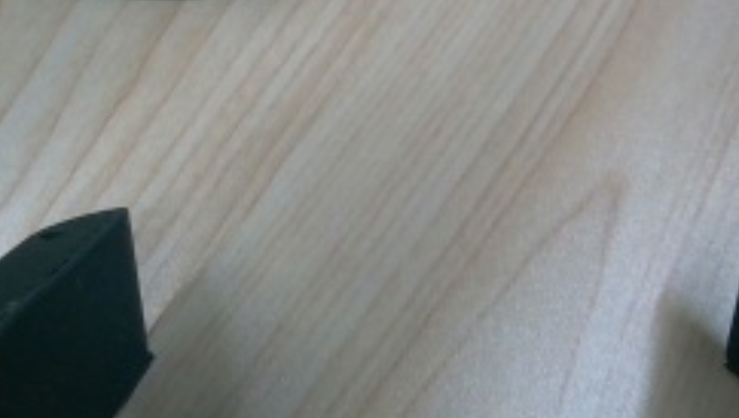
Ranking the spot at (713, 395) and the spot at (285, 93) by depth, the farther comes out as the spot at (285, 93).
By my estimate, the spot at (267, 331) is 9.9 cm from the camera.
From the camera's viewpoint, the closer of the spot at (425, 340) and the spot at (187, 93) is the spot at (425, 340).
In camera coordinates, the spot at (490, 166) has a depth of 11.1 cm.
Seen from the camera, the spot at (670, 254) lies at a depth of 10.3 cm.
